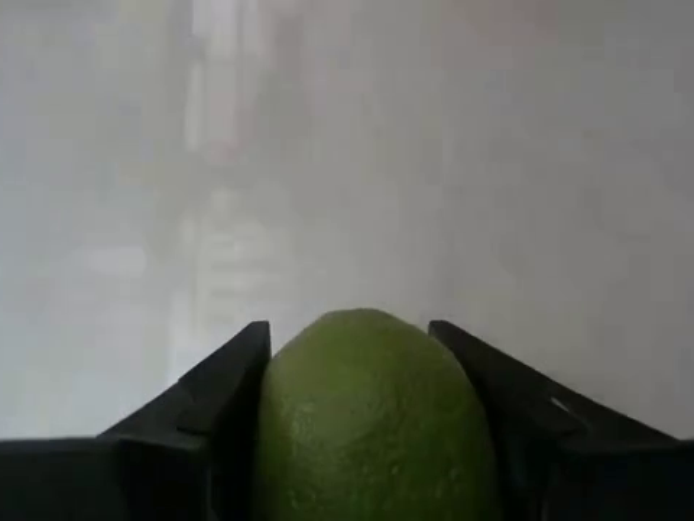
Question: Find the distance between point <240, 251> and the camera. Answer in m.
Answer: 0.161 m

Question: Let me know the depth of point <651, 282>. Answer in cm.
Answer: 16.0 cm

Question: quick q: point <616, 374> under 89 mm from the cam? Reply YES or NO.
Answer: NO

